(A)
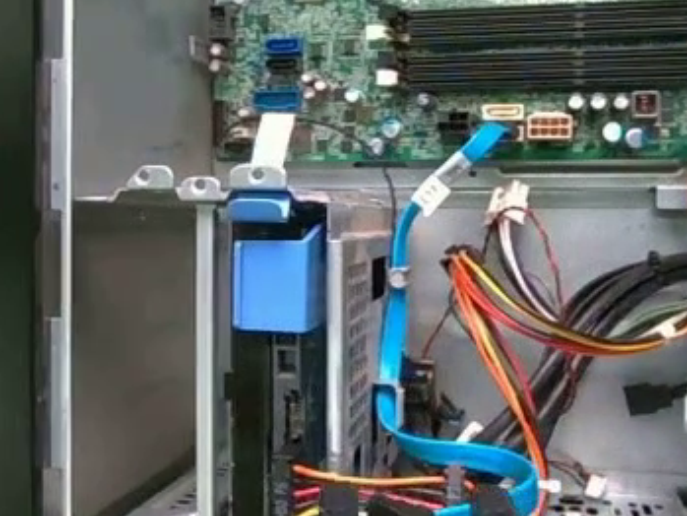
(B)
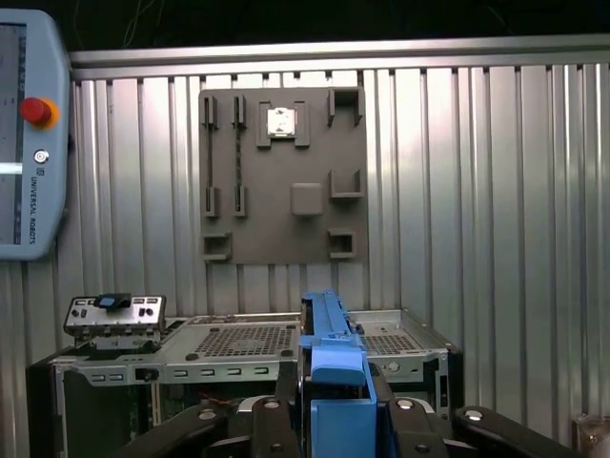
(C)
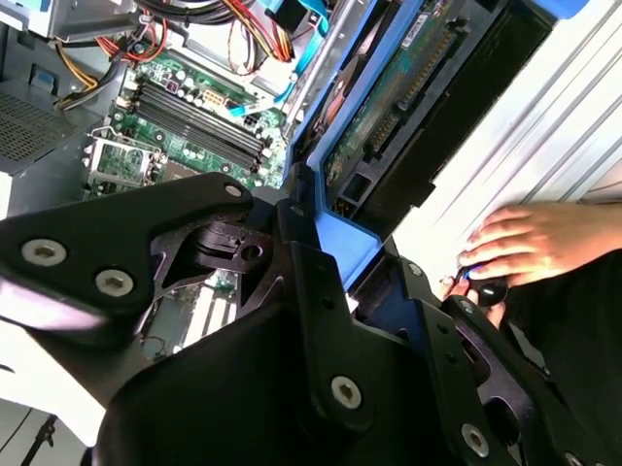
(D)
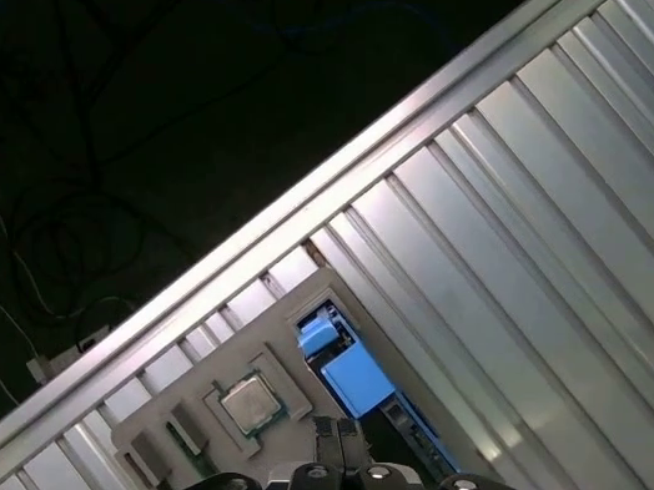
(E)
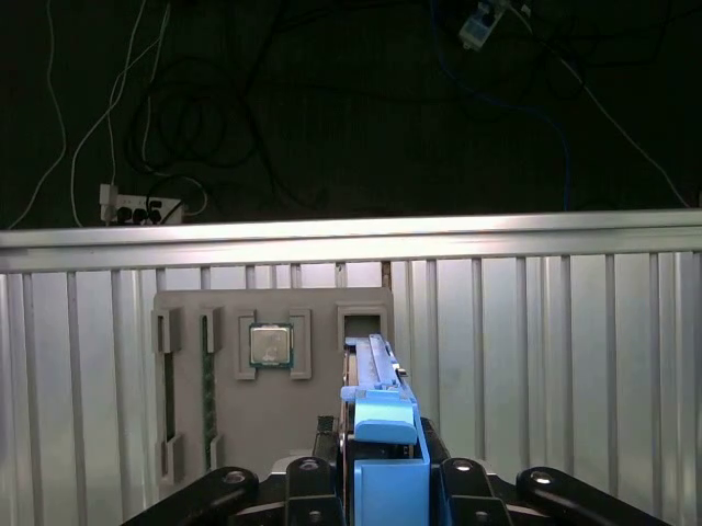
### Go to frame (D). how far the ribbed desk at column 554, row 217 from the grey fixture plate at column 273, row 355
~23.2 centimetres

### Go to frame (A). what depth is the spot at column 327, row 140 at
It's roughly 36.1 centimetres from the lens.

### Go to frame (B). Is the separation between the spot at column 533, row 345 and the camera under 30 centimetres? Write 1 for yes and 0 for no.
0

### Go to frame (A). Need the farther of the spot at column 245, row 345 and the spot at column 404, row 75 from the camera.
Looks like the spot at column 404, row 75.

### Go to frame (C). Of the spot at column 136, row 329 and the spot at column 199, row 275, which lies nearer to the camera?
Pretty sure it's the spot at column 136, row 329.

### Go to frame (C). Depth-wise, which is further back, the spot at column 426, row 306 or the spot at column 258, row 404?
The spot at column 426, row 306, by depth.

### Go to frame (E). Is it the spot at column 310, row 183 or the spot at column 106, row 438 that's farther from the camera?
the spot at column 310, row 183

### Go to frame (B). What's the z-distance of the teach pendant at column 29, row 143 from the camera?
I'd estimate 44.0 centimetres.

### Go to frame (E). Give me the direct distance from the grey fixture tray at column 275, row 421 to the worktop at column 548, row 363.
~24.7 centimetres

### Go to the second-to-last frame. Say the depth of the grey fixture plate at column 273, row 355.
I'd estimate 35.3 centimetres.

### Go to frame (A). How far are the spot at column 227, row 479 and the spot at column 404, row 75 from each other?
Just about 19.0 centimetres.

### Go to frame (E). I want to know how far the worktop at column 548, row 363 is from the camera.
I'd estimate 38.7 centimetres.

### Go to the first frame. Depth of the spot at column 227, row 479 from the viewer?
Approximately 24.0 centimetres.

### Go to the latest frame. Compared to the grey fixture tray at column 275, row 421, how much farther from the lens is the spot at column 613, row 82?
Close to 84.1 centimetres.

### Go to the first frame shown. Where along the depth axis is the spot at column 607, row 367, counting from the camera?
About 35.0 centimetres from the camera.

